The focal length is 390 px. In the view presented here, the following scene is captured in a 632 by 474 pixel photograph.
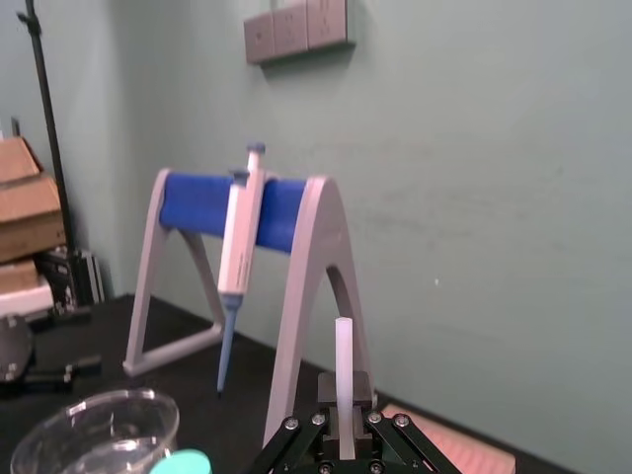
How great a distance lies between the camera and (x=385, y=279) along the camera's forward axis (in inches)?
30.34

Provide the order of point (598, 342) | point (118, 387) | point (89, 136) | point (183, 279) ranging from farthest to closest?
point (89, 136) > point (183, 279) > point (598, 342) > point (118, 387)

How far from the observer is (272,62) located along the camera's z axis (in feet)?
2.760

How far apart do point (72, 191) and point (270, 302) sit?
1211 mm

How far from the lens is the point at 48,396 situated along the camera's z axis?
486 mm

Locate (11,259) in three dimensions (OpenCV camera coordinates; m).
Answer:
(-1.243, 0.064, 1.552)

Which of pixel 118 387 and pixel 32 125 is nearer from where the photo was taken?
pixel 118 387

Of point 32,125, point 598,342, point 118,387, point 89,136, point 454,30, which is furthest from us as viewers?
point 32,125

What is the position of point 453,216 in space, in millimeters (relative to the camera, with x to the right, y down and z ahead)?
(229, -45, 664)

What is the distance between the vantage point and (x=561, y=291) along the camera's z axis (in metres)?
0.584

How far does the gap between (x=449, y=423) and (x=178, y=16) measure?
3.643 feet

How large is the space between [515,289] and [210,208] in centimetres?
48.9

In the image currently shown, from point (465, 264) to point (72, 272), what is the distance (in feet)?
3.375

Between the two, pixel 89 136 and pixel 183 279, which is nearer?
pixel 183 279

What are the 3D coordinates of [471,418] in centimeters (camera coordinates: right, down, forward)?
(28.1, 32.4, 71.5)

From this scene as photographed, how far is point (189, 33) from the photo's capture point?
994 mm

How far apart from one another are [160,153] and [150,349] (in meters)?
0.759

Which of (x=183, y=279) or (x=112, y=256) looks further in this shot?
(x=112, y=256)

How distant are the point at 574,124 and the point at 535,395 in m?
0.428

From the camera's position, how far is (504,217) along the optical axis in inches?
24.22

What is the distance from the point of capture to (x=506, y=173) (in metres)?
0.601

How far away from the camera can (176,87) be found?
42.17 inches

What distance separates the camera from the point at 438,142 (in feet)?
2.152
